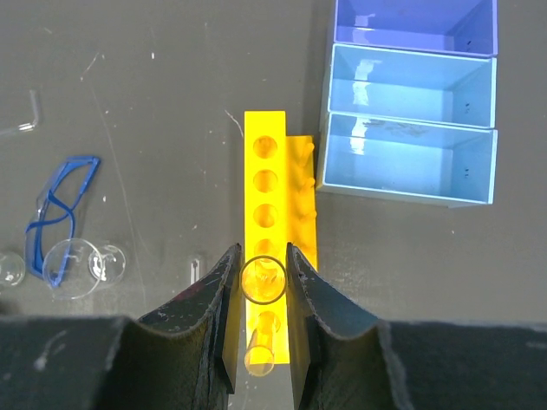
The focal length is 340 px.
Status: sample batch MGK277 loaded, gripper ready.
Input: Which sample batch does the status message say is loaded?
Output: Batch MGK277
Input: i need the depth for the blue divided tray at (413, 109)
[inches]
Output: 16.2 in
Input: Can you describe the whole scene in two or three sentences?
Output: A dark gripper reaches in from the bottom of the view over a scratched grey surface, with a clear tube between its jaws above a bright yellow rack with round holes. Open blue compartments sit at the upper right. On the left are blue-framed glasses, some clear rounded glassware and a bent rod.
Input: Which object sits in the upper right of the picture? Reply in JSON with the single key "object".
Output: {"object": "blue bin with open compartments"}
Input: Where along the depth axis is the bent rod at (35, 112), counting from the camera, in inches?
Output: 16.2 in
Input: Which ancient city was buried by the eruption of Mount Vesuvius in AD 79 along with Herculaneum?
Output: Pompeii
Input: quick q: the spot at pixel (538, 144) farther from cam than the spot at pixel (485, 99)?
Output: yes
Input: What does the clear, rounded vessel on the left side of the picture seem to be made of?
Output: It seems to be made of clear glass.
